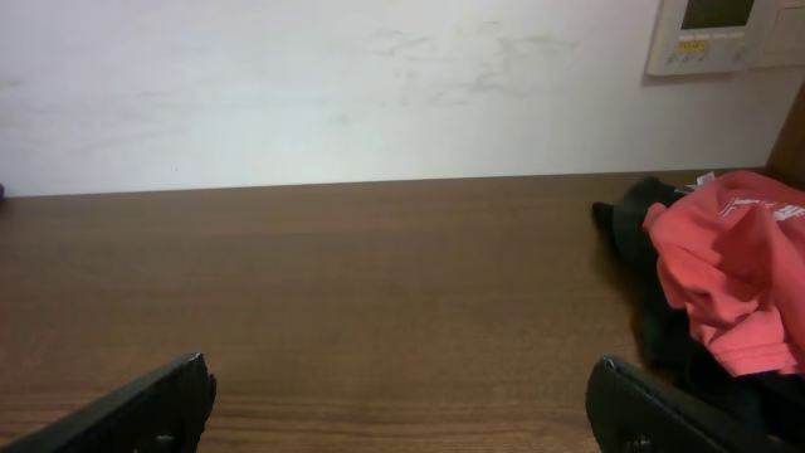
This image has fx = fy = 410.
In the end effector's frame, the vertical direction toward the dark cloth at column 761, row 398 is down.
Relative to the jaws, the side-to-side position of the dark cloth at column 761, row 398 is 23.0 cm to the right.
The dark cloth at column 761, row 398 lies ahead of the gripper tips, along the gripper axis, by 11.9 cm.
